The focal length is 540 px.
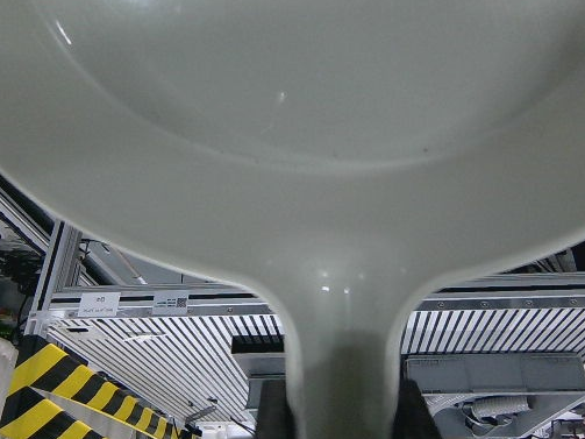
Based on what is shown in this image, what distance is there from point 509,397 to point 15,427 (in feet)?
3.931

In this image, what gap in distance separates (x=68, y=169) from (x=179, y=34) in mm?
60

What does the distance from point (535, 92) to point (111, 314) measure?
3.276ft

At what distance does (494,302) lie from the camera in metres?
0.983

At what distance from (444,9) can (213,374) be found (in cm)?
130.1

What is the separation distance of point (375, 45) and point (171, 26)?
0.220 ft

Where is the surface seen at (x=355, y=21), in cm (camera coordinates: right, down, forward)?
(2.1, -6.5, 17.7)

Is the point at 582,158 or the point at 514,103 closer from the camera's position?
the point at 582,158

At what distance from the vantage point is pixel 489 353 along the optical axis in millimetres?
1201

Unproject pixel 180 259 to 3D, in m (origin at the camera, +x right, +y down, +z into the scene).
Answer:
(-0.030, 0.011, 0.148)

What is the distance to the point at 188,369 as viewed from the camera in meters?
1.340

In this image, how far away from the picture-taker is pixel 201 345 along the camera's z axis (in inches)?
46.23

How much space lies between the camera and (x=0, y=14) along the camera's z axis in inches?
6.11

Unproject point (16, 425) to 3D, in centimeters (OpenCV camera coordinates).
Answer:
(-49.5, 37.0, 97.4)

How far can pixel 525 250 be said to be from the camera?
5.69 inches

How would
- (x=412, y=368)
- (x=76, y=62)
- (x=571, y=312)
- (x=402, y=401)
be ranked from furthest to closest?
1. (x=412, y=368)
2. (x=571, y=312)
3. (x=76, y=62)
4. (x=402, y=401)

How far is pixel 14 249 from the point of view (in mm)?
2240

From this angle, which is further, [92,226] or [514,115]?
[514,115]

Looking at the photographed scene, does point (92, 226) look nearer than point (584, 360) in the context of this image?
Yes

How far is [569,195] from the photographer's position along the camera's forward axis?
0.493ft

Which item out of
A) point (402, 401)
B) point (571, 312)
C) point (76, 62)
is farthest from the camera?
point (571, 312)

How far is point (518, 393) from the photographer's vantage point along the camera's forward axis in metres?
1.167
